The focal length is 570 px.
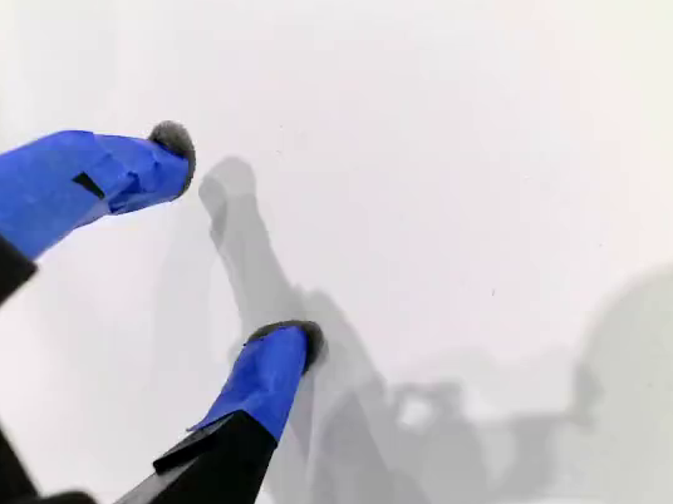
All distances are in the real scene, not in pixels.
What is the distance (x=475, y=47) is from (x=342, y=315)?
7.5 centimetres

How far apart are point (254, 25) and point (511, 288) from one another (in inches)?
4.05

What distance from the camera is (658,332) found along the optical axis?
0.115 meters

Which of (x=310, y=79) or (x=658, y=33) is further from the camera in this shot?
(x=310, y=79)

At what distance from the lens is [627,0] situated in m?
0.113

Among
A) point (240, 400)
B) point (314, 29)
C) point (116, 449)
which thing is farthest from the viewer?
point (116, 449)

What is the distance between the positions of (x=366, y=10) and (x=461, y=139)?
42 mm

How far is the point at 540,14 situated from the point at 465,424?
0.096 m

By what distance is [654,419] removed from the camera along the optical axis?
11.7cm

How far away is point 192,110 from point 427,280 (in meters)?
0.094

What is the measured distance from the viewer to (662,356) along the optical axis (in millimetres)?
115

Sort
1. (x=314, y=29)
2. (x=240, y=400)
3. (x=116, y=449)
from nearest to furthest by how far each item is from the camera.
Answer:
(x=240, y=400), (x=314, y=29), (x=116, y=449)

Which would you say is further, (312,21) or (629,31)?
(312,21)

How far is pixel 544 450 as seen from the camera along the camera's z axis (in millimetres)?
130

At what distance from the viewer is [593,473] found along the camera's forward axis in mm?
125

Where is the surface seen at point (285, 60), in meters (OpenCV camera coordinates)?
(-0.014, -0.053, 0.159)

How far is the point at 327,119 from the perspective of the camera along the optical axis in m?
0.153

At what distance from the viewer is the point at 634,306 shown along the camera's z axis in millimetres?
117

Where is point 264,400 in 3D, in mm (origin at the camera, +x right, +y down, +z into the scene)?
(-14, 29, 109)

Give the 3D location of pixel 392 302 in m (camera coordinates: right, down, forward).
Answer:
(0.015, 0.013, 0.147)

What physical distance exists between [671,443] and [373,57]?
4.38 inches

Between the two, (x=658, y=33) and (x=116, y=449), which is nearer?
(x=658, y=33)

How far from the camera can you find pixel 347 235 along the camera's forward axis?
0.153 meters
